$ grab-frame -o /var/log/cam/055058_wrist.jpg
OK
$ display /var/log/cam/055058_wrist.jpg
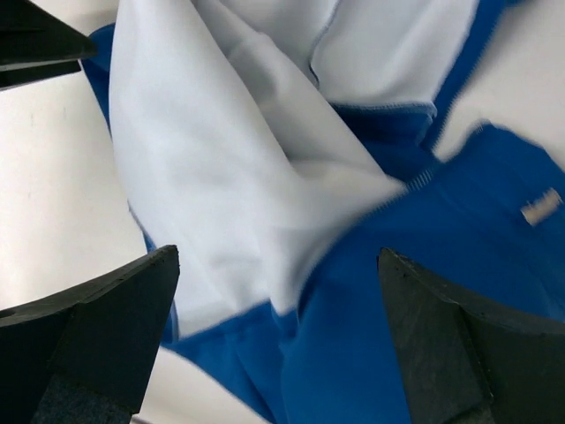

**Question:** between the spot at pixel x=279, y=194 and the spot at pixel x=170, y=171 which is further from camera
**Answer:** spot at pixel x=170, y=171

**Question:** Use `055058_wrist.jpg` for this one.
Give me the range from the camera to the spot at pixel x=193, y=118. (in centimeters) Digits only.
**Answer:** 20.5

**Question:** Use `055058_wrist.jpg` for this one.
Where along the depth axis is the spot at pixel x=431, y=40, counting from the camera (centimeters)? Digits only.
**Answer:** 26.1

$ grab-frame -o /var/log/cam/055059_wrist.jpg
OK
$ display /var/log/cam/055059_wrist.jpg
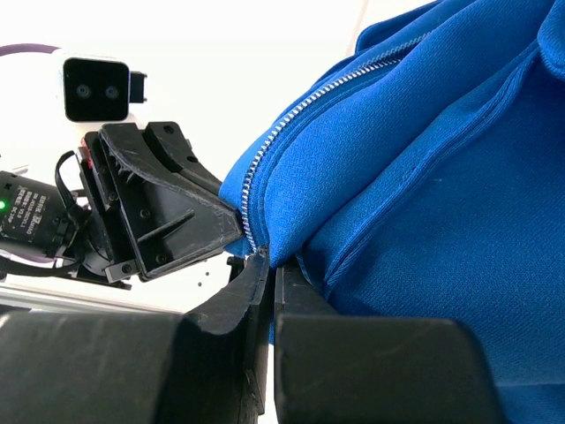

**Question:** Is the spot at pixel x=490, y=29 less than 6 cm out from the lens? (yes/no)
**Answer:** no

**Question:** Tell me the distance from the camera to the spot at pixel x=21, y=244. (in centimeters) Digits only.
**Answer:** 24.9

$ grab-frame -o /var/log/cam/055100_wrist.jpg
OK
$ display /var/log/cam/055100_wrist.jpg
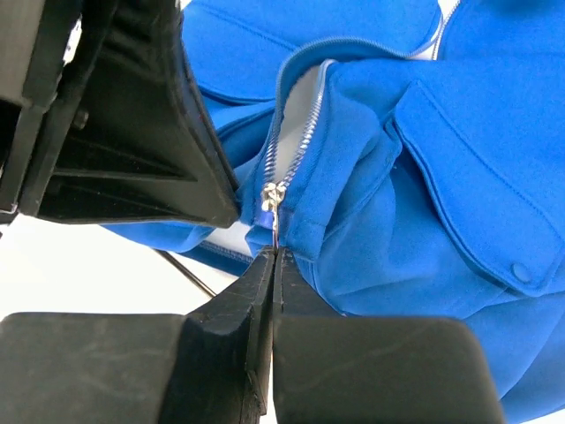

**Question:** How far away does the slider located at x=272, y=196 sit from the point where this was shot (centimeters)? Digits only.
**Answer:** 15.0

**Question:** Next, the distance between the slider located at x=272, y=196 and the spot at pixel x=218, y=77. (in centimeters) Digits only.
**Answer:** 16.8

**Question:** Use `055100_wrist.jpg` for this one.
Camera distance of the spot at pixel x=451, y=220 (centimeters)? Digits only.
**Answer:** 24.3

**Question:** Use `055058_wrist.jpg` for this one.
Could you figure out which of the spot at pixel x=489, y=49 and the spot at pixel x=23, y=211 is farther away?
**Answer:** spot at pixel x=23, y=211

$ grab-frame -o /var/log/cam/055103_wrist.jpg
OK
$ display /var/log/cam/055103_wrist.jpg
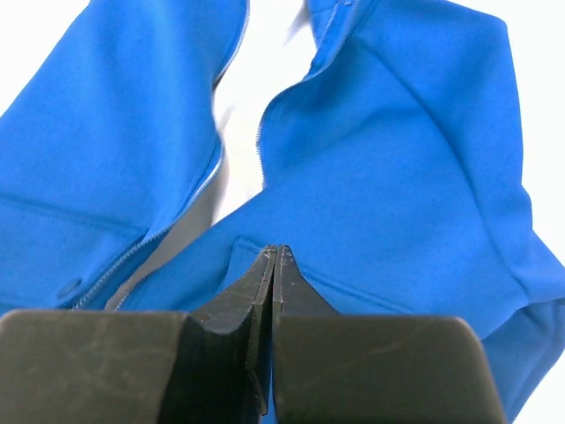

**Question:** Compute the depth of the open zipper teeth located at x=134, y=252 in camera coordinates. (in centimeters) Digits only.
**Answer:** 24.0

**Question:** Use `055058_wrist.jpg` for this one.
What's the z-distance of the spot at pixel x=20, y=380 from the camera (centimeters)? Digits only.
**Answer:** 6.3

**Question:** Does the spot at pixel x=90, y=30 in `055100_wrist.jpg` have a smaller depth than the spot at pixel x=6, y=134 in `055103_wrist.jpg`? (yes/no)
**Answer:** yes

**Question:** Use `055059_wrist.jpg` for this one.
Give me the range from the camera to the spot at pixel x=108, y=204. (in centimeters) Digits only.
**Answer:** 21.7

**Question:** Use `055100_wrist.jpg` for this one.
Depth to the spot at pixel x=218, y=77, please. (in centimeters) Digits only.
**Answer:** 27.6

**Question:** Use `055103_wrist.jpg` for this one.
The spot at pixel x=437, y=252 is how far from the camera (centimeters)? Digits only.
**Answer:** 28.0

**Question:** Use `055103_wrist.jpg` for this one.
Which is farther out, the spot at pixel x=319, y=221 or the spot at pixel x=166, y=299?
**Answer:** spot at pixel x=319, y=221

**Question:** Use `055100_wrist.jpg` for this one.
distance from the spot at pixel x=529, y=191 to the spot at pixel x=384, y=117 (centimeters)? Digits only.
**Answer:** 12.3

